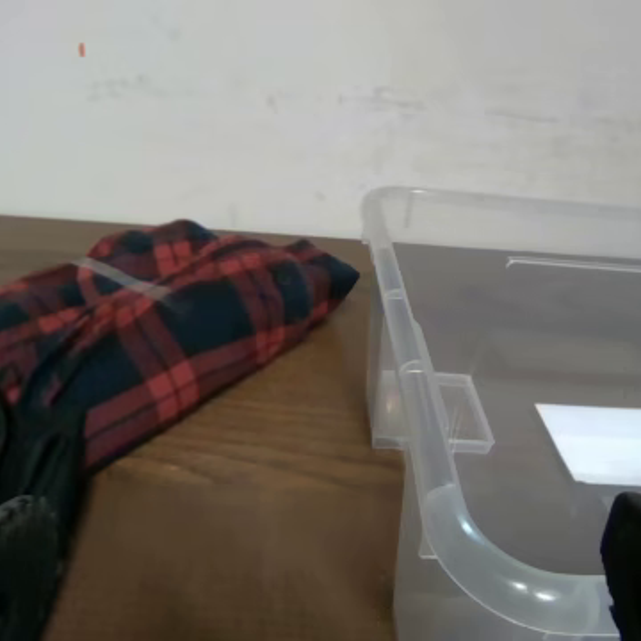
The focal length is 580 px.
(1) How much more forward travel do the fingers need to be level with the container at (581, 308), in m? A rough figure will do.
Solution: 0.28
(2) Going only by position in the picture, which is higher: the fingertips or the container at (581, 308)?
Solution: the container at (581, 308)
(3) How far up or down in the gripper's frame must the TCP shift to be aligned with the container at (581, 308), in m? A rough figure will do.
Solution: down 0.09
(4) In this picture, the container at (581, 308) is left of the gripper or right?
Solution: right
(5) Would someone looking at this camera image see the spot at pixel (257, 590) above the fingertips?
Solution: no
